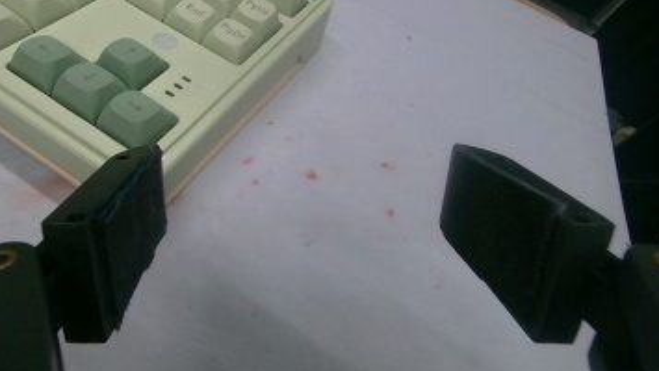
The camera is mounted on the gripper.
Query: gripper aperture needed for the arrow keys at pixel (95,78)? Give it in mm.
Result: 17
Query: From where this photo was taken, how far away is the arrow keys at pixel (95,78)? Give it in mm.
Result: 131
